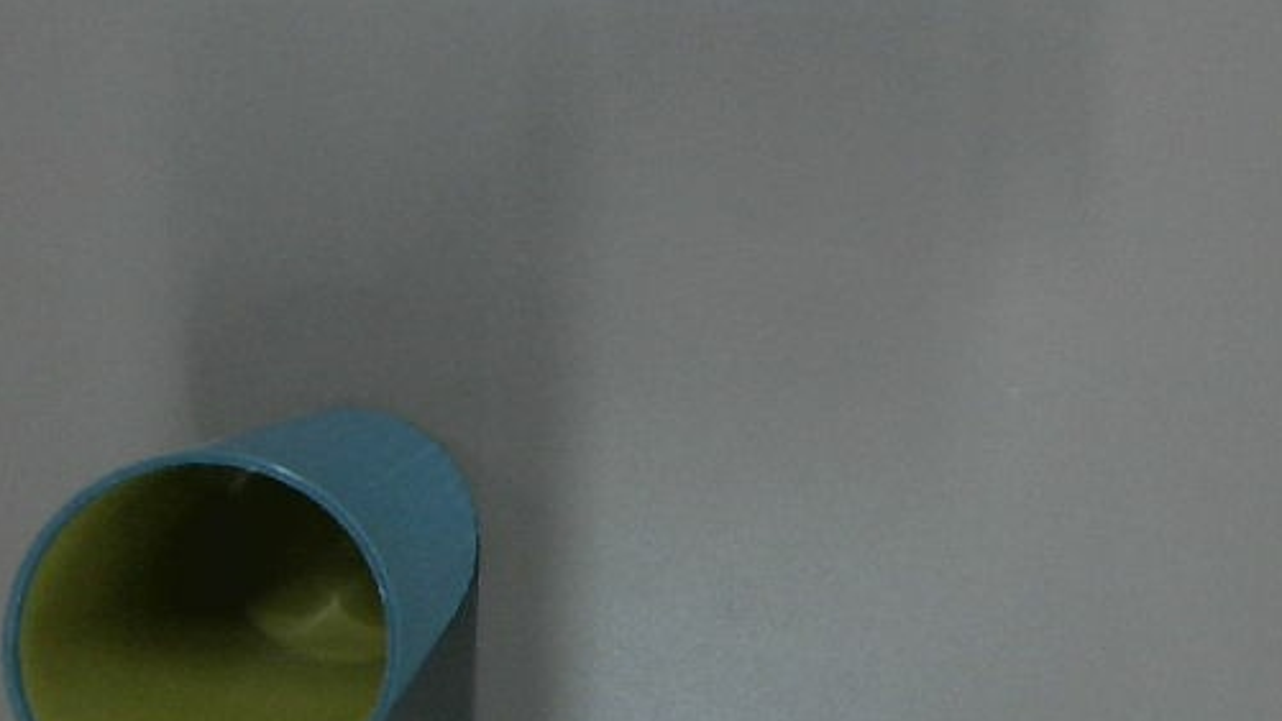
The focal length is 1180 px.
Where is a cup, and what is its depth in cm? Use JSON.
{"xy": [223, 648], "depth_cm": 32.2}
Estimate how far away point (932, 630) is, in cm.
35.0
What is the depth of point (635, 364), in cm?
34.7
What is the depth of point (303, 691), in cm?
31.7
